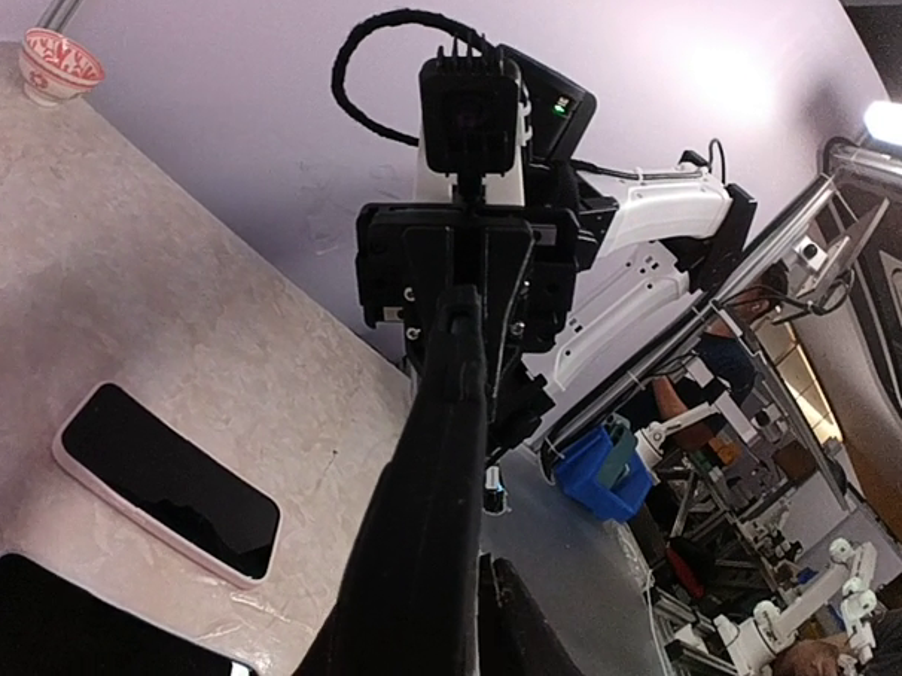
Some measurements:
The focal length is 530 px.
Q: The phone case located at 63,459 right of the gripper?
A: no
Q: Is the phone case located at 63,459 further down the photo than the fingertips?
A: No.
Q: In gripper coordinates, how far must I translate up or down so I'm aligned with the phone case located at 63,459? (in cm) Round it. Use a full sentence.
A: The gripper's vertical error to the phone case located at 63,459, expressed in its own frame, is 8 centimeters down.
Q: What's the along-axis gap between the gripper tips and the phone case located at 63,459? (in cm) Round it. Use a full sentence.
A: The gripper's remaining advance to be level with the phone case located at 63,459 is 11 centimeters.
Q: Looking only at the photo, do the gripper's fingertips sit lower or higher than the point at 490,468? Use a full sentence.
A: The gripper's fingertips are lower in the photo.
